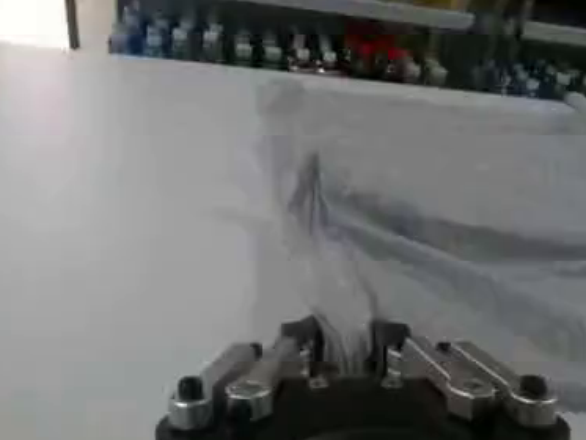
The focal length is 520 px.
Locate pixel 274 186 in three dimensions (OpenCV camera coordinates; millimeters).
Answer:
(-12, -22, 334)

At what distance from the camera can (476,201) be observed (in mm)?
323

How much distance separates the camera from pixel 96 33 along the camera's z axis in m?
1.289

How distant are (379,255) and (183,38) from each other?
1.071 metres

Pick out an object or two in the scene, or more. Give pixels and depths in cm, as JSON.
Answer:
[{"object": "tabletop", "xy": [187, 286], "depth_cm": 24.9}]

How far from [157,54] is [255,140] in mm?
952

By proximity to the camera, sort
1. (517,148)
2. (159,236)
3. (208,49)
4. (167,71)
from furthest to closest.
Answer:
(208,49) > (167,71) > (517,148) > (159,236)

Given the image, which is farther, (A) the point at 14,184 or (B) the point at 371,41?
(B) the point at 371,41

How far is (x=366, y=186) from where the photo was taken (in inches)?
12.69

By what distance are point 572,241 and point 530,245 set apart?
0.027m

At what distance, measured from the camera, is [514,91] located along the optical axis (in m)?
1.355

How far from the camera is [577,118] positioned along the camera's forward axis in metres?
0.490

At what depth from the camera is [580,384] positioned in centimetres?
21.0

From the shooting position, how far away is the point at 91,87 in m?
0.425

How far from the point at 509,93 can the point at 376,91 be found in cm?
102.6

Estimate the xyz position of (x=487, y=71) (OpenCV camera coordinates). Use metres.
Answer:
(0.468, -0.356, 1.211)

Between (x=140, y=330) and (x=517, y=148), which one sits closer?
(x=140, y=330)

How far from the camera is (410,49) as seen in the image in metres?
1.413
